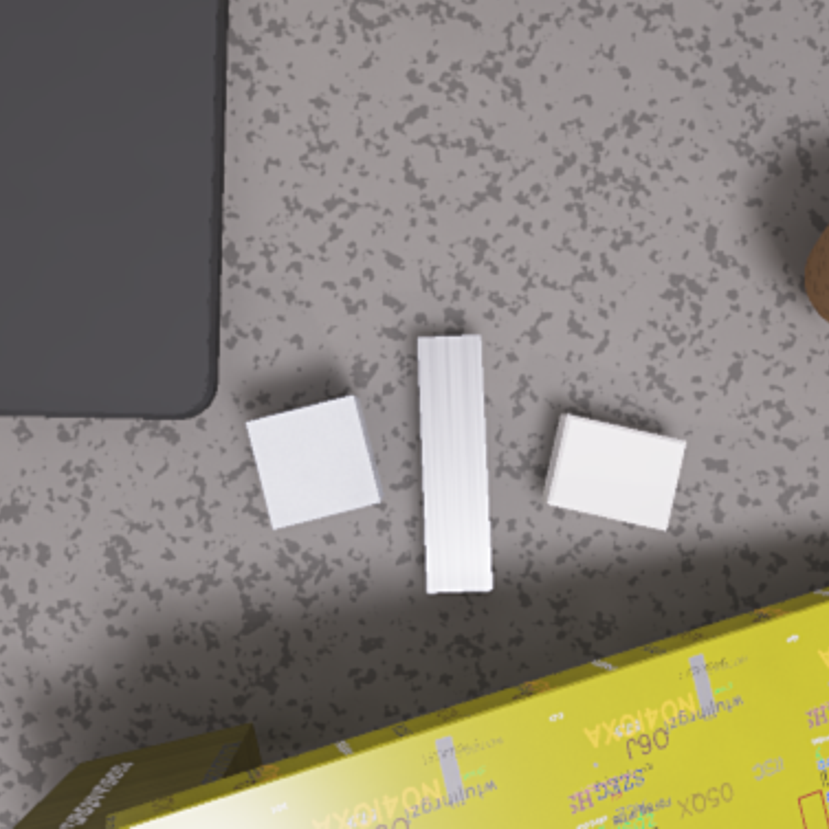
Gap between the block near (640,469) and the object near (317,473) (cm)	4.3
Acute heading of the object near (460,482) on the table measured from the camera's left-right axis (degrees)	88
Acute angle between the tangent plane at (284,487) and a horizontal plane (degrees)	0
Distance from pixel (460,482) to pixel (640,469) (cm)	4.7
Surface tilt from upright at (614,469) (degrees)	90
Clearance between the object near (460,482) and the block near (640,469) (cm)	1.5
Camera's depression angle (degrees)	89
